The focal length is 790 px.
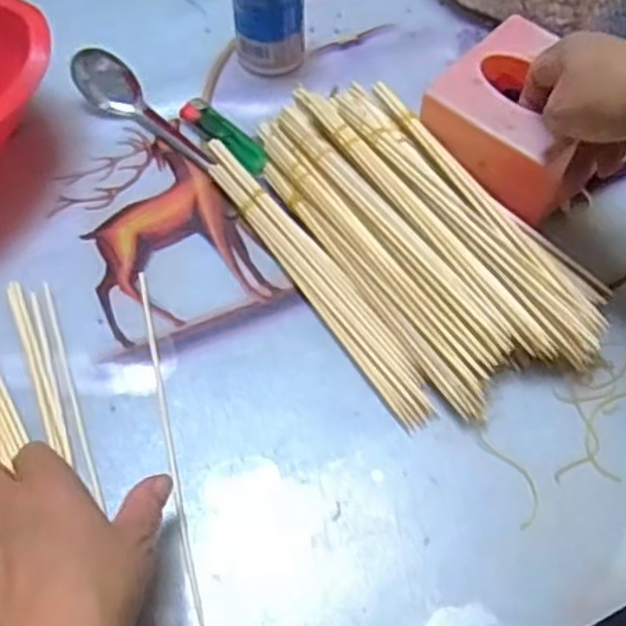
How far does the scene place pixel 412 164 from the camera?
55.3 centimetres

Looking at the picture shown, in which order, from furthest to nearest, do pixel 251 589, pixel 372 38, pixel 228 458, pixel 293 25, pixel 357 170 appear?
1. pixel 372 38
2. pixel 293 25
3. pixel 357 170
4. pixel 228 458
5. pixel 251 589

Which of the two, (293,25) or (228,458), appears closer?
(228,458)

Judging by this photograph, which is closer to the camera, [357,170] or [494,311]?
[494,311]

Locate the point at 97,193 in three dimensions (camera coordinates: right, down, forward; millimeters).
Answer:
(-159, -88, 605)

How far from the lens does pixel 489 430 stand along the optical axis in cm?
49.0

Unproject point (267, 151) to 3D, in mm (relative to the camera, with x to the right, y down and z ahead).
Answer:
(-33, -121, 601)

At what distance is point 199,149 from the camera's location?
619mm

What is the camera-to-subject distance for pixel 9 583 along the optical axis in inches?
13.42

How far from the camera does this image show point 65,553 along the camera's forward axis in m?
0.35

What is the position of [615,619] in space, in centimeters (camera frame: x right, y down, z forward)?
(17.1, 17.4, 43.0)

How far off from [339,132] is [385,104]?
0.04m

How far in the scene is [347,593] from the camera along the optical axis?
0.44 m

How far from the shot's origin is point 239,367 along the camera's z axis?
52.1 centimetres

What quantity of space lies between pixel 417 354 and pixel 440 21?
14.33 inches

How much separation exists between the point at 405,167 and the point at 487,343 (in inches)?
5.65

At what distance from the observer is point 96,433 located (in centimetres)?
49.2

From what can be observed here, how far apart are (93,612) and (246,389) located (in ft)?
0.67

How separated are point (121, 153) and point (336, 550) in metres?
0.35

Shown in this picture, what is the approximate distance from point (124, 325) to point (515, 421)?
0.27 metres

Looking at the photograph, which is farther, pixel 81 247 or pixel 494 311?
pixel 81 247

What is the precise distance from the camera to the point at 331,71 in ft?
2.23

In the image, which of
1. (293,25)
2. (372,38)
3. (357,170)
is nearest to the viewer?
(357,170)
